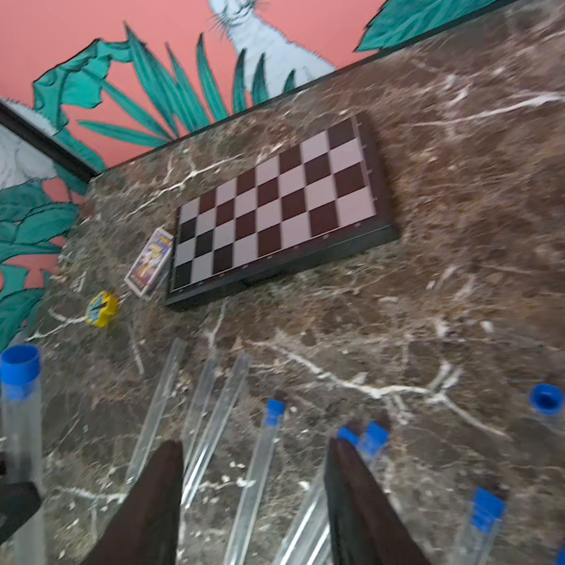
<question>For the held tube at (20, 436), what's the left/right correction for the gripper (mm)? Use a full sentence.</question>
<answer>Centering the tool tip on the held tube at (20, 436) calls for a sideways translation of 104 millimeters to the left.</answer>
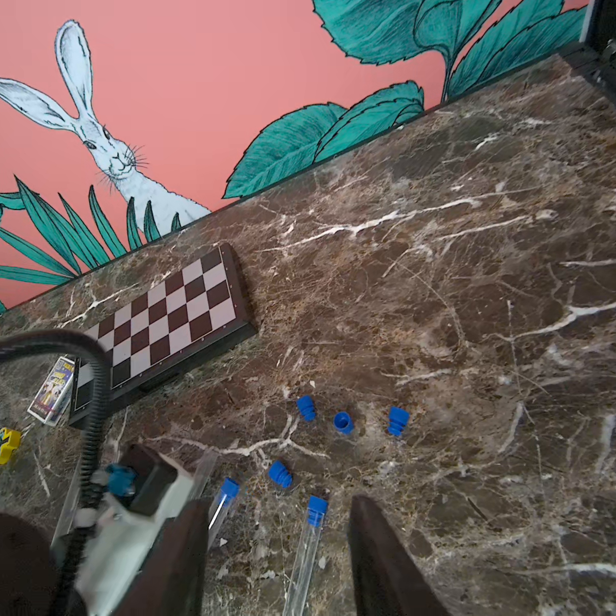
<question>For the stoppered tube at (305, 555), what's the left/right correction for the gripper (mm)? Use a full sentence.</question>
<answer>Centering the tool tip on the stoppered tube at (305, 555) calls for a sideways translation of 26 millimeters to the right.</answer>
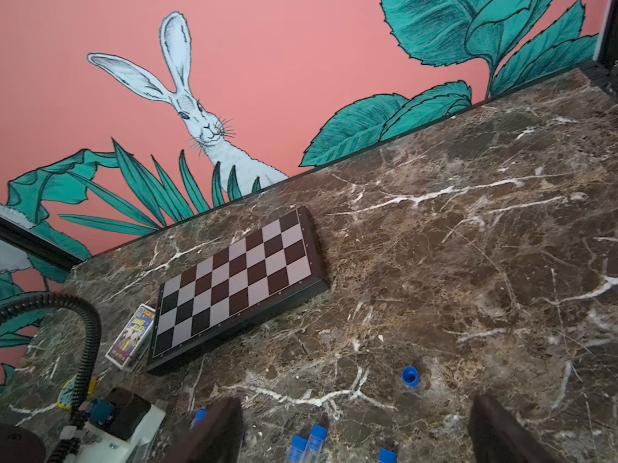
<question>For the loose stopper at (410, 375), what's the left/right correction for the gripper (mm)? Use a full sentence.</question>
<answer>Centering the tool tip on the loose stopper at (410, 375) calls for a sideways translation of 58 millimeters to the right.</answer>
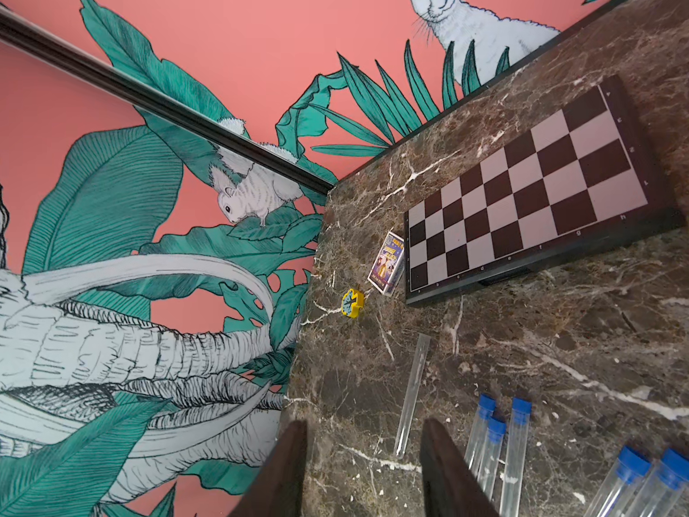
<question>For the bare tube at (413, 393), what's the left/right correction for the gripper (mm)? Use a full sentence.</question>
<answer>Centering the tool tip on the bare tube at (413, 393) calls for a sideways translation of 66 millimeters to the right.</answer>
